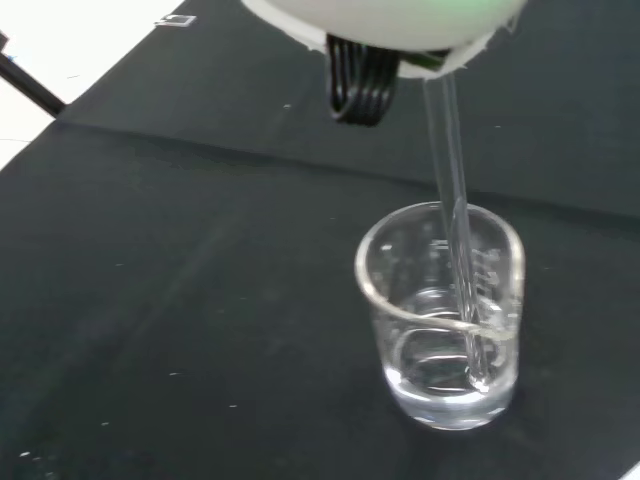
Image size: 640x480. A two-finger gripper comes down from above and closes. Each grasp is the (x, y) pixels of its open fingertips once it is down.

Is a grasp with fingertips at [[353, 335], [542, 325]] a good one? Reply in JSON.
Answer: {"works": true}

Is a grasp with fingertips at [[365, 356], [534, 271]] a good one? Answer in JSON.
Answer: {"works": true}

